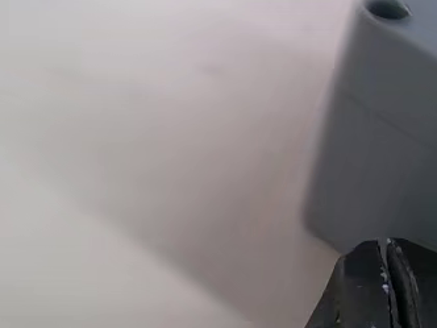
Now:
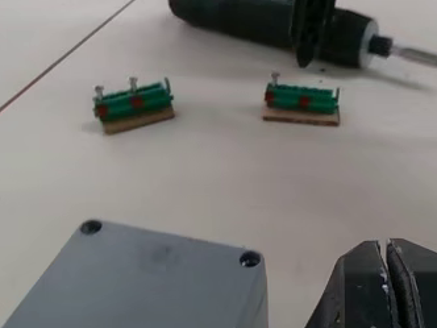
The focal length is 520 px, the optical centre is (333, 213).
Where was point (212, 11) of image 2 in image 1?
out of view
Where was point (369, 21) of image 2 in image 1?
out of view
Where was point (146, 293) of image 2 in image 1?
out of view
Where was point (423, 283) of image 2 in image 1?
on the gripper
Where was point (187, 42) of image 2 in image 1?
out of view
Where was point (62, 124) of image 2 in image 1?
out of view
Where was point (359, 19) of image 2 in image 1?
out of view
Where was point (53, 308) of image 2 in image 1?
out of view
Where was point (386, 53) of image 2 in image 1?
out of view
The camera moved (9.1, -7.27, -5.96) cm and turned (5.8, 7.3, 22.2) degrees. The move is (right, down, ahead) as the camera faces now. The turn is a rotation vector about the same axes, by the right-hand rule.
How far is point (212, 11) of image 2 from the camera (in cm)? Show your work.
In image 1: out of view, so can't triangulate
Estimated depth ≈ 39.0 cm
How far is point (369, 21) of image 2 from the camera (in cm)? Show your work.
In image 1: out of view, so can't triangulate
Estimated depth ≈ 36.3 cm
